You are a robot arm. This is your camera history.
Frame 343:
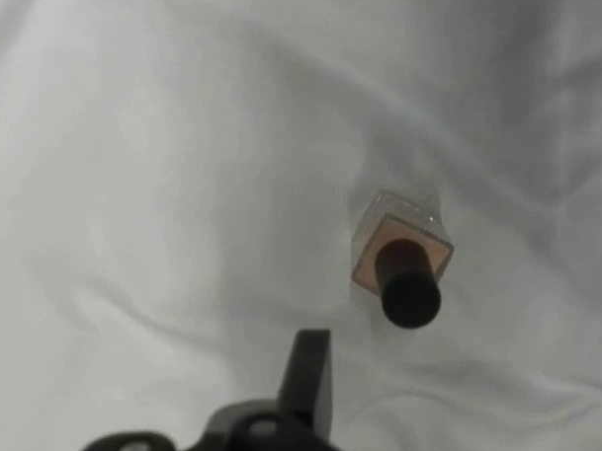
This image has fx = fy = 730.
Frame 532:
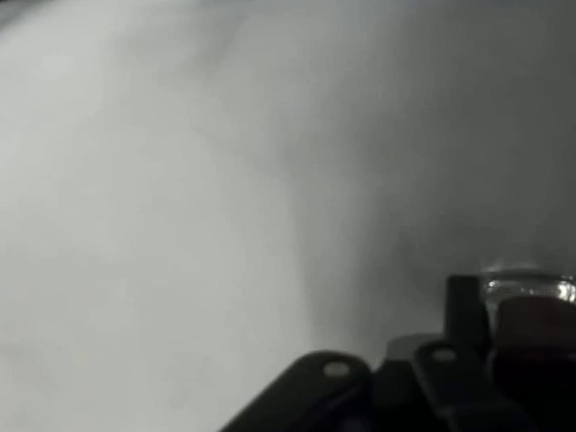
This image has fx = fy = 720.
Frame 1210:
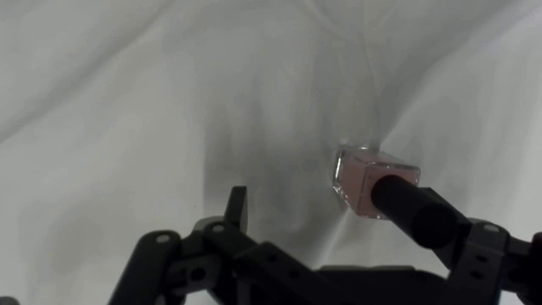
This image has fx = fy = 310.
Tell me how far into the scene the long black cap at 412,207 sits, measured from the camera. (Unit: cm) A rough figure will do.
12
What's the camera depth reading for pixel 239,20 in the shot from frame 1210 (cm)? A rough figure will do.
16
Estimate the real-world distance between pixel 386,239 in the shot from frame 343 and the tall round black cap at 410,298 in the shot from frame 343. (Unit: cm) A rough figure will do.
3
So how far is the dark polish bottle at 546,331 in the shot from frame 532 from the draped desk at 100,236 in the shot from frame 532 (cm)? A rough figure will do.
12
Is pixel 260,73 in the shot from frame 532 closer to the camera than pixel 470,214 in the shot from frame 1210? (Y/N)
Y.
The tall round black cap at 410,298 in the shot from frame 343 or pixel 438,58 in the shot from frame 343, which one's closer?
tall round black cap at 410,298 in the shot from frame 343
